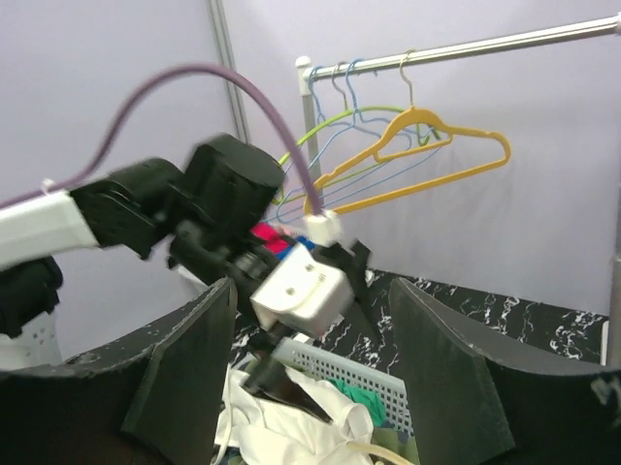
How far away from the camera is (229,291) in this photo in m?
0.138

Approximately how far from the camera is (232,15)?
1021 mm

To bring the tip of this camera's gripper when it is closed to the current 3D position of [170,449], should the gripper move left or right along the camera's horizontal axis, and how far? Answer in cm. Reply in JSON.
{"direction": "left", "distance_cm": 3.0}

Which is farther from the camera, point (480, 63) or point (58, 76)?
point (58, 76)

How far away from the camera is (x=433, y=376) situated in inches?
3.75

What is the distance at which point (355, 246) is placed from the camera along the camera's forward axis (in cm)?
31.4

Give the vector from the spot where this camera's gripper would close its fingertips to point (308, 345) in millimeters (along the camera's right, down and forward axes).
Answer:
(-9, 173, 523)

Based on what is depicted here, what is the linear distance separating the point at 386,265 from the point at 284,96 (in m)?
0.545

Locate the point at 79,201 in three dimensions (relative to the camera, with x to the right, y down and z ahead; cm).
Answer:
(-19.1, -2.8, 30.5)

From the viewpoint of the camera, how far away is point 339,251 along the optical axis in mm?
249

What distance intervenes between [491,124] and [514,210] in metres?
0.189

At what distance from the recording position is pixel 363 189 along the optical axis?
3.274 ft

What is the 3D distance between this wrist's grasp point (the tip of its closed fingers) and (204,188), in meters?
0.167

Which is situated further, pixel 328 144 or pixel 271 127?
pixel 271 127

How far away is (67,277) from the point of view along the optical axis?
85.3 centimetres

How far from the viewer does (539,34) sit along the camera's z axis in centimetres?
46.3

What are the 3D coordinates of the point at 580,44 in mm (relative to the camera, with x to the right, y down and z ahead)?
(444, -321, 626)

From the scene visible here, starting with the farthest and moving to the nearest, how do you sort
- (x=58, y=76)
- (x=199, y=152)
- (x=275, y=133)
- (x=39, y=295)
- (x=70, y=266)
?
(x=275, y=133) → (x=70, y=266) → (x=58, y=76) → (x=39, y=295) → (x=199, y=152)

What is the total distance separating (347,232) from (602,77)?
25.96 inches

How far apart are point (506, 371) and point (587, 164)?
80.0 centimetres

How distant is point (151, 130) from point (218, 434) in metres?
0.744

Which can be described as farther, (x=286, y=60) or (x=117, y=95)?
(x=286, y=60)

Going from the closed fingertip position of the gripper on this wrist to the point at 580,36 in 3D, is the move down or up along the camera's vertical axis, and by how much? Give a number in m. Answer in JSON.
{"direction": "up", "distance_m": 0.254}

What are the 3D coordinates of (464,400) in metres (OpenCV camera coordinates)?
(0.030, 0.033, 0.076)

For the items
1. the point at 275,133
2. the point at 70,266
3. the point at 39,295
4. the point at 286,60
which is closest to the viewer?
the point at 39,295

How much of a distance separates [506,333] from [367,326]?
0.541m

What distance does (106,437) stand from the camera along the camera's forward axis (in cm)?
6.1
